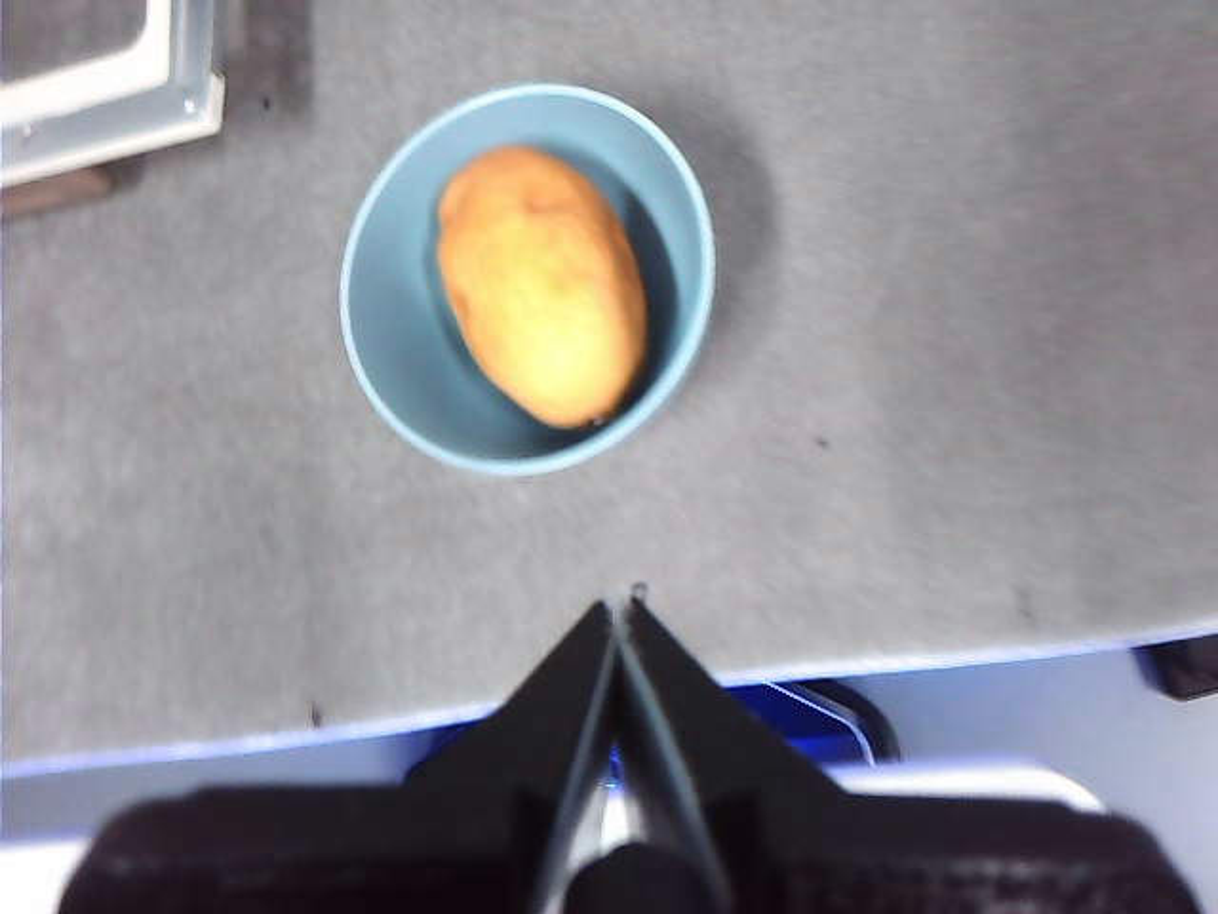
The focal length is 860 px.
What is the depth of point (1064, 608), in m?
0.261
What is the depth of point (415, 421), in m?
0.268
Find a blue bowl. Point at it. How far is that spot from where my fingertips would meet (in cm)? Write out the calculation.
Where the fingertips would meet: pixel (623, 619), depth ≈ 13.4 cm
Blue bowl: pixel (421, 379), depth ≈ 28.8 cm
Forward = object depth − fingertip depth = 28.8 − 13.4 = 15.4 cm
Right of the fingertips ≈ -6.8 cm
Down from the fingertips ≈ -5.1 cm
Distance = √(forward² + right² + down²) = √(15.4² + (-6.8)² + (-5.1)²) = 17.6 cm
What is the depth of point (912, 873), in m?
0.054
